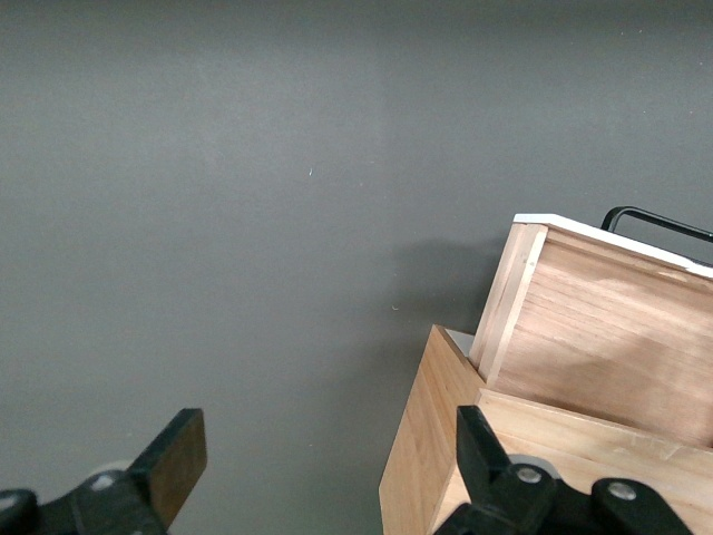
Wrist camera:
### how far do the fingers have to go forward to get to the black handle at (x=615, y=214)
Still 260 mm.

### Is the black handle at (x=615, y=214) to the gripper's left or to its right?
For the black handle at (x=615, y=214), it's right.

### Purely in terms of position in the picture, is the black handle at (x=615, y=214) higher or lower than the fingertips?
In the picture, the black handle at (x=615, y=214) appears higher than the fingertips.

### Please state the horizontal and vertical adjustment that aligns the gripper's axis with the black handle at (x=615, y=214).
It's 257 mm right and 96 mm up.

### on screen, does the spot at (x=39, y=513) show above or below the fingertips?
In the 2D image, the spot at (x=39, y=513) is below the fingertips.

